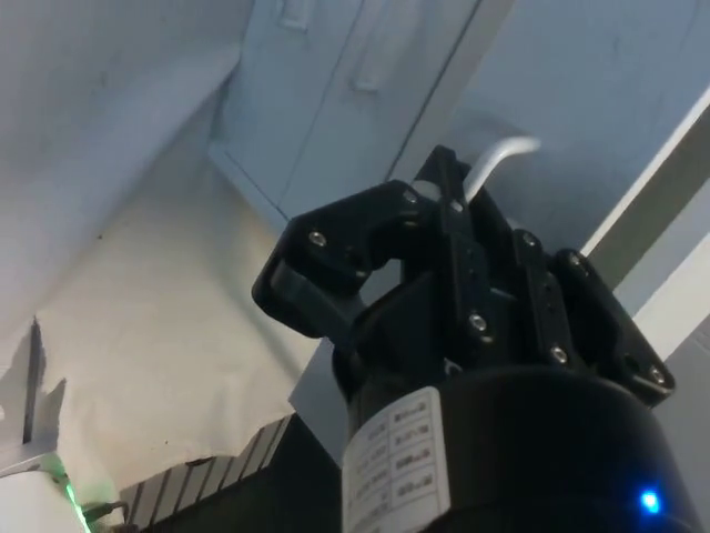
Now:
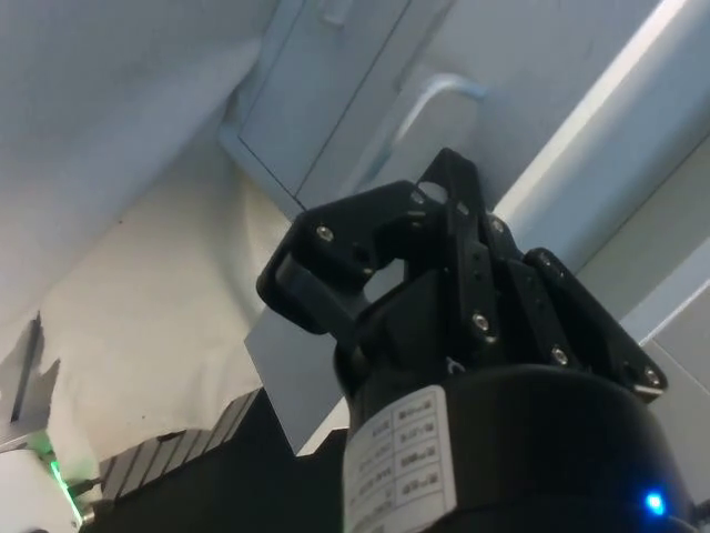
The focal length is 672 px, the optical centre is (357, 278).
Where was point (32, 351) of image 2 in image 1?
[35, 367]
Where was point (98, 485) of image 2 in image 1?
[118, 509]
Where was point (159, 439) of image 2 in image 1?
[187, 465]
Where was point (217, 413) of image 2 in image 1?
[245, 439]
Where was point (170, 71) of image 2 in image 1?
[141, 82]
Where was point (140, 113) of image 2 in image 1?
[114, 126]
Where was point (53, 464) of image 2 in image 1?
[69, 487]
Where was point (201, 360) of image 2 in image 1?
[221, 383]
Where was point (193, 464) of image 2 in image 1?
[229, 491]
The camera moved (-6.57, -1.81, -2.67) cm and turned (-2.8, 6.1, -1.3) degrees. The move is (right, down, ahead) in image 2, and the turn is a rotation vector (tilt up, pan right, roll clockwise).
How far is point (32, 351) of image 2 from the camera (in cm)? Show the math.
Same point in image 1: (35, 367)
Lens distortion: small
Corrected for the turn = (35, 367) rotated by (2.8, -6.1, 1.3) degrees = (-58, 330)
Disparity in x = -58 - 32 = -90 px
Pixels from centre = -58 - 357 = -415 px
Depth = (focal length · move right - pixels from centre · move ahead) / disparity = (672 · (-6.57) - (-415) · (-2.67)) / (-90) = (-4415.04 - 1108.05) / (-90) = -5523.09 / (-90) = 61.4 cm
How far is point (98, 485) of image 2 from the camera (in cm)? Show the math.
Same point in image 1: (118, 509)
Lens distortion: small
Corrected for the turn = (118, 509) rotated by (2.8, -6.1, 1.3) degrees = (33, 476)
Disparity in x = 33 - 98 = -65 px
Pixels from centre = 33 - 357 = -324 px
Depth = (focal length · move right - pixels from centre · move ahead) / disparity = (672 · (-6.57) - (-324) · (-2.67)) / (-65) = (-4415.04 - 865.08) / (-65) = -5280.12 / (-65) = 81.2 cm
